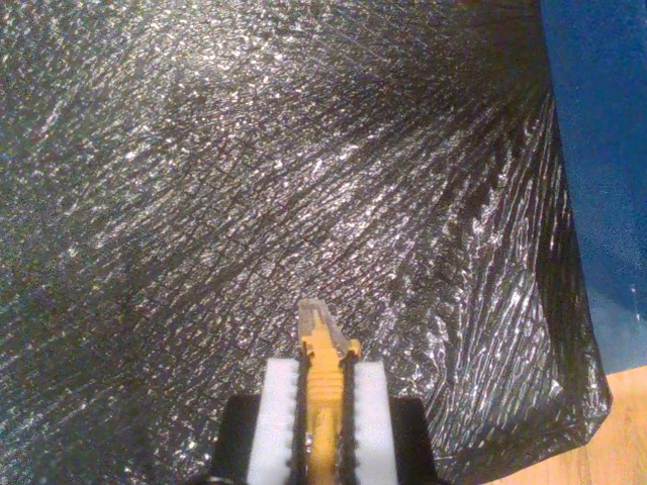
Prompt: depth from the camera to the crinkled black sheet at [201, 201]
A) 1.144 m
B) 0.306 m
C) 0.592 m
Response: B) 0.306 m

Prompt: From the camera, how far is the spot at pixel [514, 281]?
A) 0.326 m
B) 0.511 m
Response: A) 0.326 m

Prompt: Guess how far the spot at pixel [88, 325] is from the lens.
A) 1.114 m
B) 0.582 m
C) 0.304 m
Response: C) 0.304 m

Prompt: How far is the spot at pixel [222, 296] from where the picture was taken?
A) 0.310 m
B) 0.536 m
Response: A) 0.310 m

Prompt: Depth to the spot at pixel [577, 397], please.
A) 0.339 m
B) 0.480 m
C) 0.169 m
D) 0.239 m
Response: A) 0.339 m

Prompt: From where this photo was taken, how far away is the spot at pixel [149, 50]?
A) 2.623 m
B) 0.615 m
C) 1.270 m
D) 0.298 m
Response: D) 0.298 m

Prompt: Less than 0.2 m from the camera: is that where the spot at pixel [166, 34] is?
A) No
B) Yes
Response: A) No

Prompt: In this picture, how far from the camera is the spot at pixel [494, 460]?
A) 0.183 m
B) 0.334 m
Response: B) 0.334 m

